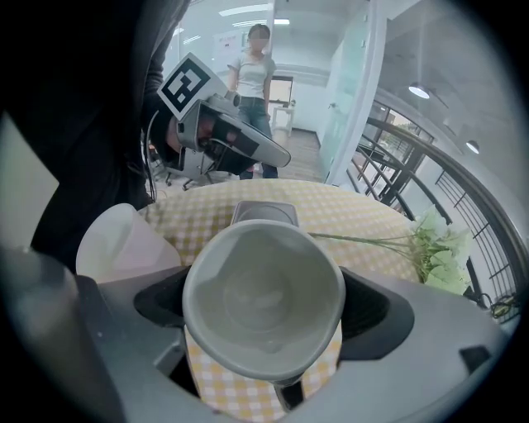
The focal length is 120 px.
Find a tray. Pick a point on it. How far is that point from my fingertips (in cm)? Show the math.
Where the fingertips would meet: at (257, 267), depth ≈ 10.7 cm
Tray: at (265, 214), depth ≈ 17.7 cm
Ahead = object depth - fingertip depth = 17.7 - 10.7 = 7.0 cm
Right of the fingertips ≈ 0.8 cm
Down from the fingertips ≈ -4.5 cm
Distance = √(ahead² + right² + down²) = √(7.0² + 0.8² + (-4.5)²) = 8.4 cm
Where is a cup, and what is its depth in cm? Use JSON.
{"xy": [263, 297], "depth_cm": 9.5}
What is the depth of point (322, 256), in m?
0.080
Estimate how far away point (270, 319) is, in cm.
8.6
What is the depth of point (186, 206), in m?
0.206
